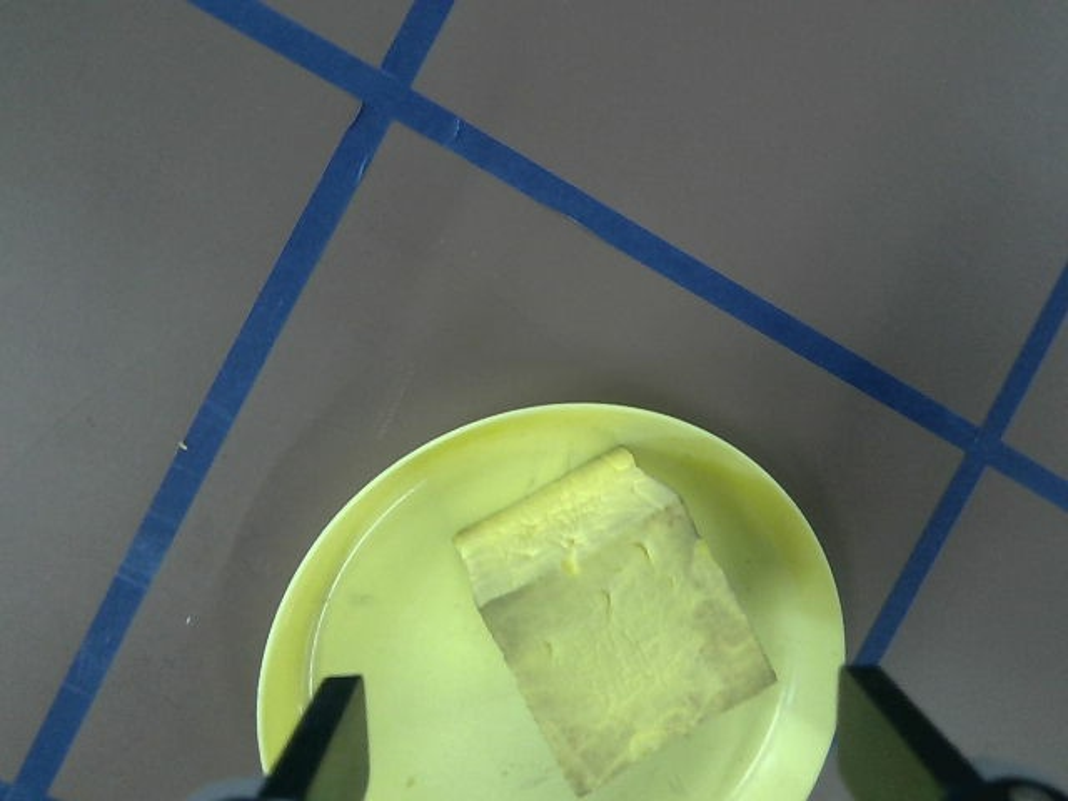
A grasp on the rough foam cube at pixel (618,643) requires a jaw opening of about 0.058 m.
